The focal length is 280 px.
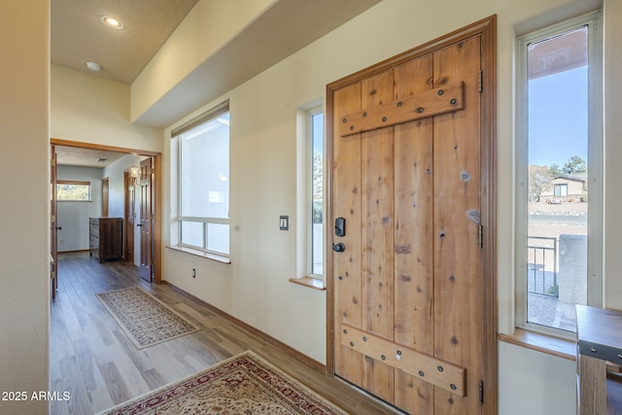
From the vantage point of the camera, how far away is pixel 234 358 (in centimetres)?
224

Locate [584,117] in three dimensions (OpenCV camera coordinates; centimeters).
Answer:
(121, -40, 123)

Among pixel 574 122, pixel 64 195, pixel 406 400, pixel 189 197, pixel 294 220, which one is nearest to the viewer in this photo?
pixel 574 122

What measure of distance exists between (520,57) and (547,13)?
0.63ft

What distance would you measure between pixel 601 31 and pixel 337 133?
132 cm

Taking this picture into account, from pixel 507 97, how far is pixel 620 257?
78cm

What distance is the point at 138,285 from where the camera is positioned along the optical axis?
4391 millimetres

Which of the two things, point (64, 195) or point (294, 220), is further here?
point (64, 195)

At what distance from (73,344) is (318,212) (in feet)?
8.14

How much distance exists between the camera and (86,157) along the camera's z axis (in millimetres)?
6648

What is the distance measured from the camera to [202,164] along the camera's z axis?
13.1 ft

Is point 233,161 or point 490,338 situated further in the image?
point 233,161

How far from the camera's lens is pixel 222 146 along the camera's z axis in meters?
3.54

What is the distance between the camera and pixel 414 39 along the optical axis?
1583 millimetres

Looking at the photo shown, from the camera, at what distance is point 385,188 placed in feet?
5.62

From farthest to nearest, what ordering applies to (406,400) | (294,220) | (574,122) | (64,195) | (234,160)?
(64,195), (234,160), (294,220), (406,400), (574,122)

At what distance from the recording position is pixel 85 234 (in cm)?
786

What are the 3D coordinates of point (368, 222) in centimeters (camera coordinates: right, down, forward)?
(37, 9, 180)

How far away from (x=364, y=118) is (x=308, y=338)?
5.54 feet

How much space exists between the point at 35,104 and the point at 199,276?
9.16ft

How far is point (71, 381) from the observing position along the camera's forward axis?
196 centimetres

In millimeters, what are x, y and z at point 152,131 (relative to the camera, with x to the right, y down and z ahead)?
(-2485, -1186, 4355)

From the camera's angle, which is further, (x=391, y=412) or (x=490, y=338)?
(x=391, y=412)
